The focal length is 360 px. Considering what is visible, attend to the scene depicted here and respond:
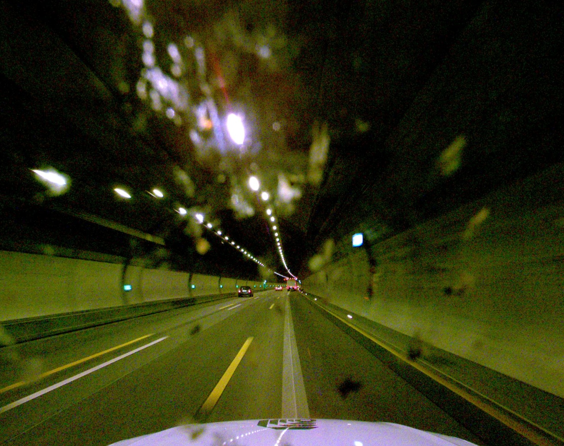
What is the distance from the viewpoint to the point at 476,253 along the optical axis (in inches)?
276

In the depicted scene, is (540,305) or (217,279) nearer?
(540,305)

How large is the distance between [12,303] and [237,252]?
46.1 metres

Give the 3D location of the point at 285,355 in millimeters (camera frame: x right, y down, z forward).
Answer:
(80, 2825, 7513)

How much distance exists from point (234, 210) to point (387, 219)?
22.7 m

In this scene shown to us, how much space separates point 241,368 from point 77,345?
5.26 m

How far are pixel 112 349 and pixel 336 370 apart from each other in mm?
5686

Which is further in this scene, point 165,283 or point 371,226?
point 165,283

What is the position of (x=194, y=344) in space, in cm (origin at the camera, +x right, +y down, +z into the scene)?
(-225, 309, 894)

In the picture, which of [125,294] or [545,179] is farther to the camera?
[125,294]

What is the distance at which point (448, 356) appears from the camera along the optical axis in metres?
6.65

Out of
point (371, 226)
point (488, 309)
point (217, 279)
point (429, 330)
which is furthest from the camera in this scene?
point (217, 279)

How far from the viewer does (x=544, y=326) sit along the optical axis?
4886 mm

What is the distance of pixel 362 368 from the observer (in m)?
6.20

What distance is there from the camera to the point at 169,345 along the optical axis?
9.02m

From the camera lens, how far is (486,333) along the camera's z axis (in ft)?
20.2

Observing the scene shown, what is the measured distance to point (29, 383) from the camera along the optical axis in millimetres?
5417

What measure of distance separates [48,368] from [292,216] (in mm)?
21173

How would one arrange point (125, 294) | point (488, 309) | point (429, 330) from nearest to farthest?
point (488, 309) < point (429, 330) < point (125, 294)

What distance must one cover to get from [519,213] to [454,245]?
2.29 metres

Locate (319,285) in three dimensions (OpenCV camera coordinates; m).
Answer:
(4.82, 7.98, 45.76)

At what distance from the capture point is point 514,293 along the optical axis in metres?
5.73

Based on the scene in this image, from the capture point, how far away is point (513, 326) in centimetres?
552
